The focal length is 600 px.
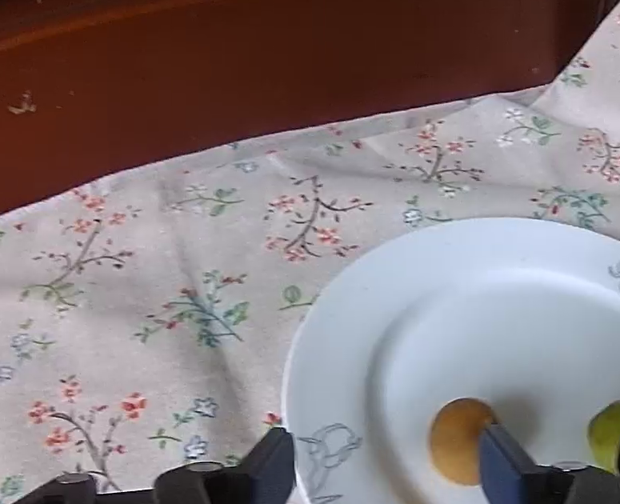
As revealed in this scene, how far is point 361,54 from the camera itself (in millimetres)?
334

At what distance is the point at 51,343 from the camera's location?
0.840 ft

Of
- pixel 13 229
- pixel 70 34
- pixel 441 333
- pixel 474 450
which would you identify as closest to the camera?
pixel 474 450

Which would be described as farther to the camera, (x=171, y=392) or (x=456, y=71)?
(x=456, y=71)

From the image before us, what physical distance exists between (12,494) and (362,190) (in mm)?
222

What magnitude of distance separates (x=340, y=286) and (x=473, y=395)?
0.073m

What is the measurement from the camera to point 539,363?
0.754ft

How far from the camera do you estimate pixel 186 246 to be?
0.973ft

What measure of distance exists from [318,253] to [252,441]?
0.106 metres

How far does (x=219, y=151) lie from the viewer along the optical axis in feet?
1.120

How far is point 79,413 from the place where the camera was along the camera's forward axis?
0.748 feet

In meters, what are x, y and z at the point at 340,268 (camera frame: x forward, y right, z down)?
(0.283, 0.014, 0.008)

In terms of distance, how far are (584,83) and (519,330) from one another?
0.215m

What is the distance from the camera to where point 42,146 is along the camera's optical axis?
0.304 m

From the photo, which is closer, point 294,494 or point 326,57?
point 294,494

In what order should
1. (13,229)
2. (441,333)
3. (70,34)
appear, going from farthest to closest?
1. (13,229)
2. (70,34)
3. (441,333)

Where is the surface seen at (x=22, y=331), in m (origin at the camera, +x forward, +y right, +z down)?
(0.262, -0.139, 0.035)

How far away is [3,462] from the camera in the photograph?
0.211 metres

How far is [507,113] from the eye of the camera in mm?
364

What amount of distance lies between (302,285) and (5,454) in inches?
6.04

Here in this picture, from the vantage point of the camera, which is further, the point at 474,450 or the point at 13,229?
the point at 13,229

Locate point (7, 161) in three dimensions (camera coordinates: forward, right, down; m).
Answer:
(0.301, -0.170, -0.052)
